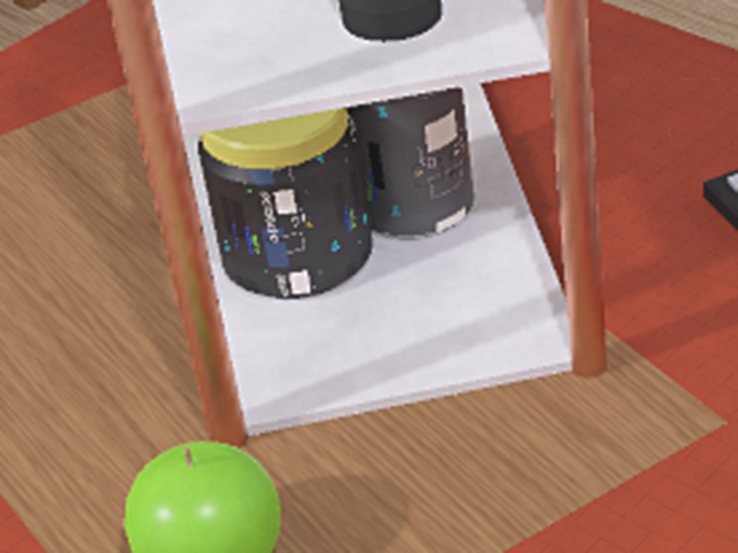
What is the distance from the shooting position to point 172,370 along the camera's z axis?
1041 mm

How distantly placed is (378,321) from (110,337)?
0.466 ft

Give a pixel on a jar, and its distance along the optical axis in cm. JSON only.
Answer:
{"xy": [287, 204], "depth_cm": 102.2}

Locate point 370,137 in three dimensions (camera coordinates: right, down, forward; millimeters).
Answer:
(1, -73, 1057)

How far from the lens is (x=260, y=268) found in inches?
41.36

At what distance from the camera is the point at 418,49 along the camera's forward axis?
0.911 metres

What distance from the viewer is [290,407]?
99.8 cm

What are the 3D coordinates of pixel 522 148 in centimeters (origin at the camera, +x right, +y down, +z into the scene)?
(8.9, -7.5, 116.5)

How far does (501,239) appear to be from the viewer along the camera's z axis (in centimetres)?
108.7

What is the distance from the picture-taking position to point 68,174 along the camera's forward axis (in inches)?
47.06

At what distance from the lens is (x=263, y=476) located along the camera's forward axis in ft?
2.942

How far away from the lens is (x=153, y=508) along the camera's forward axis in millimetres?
879
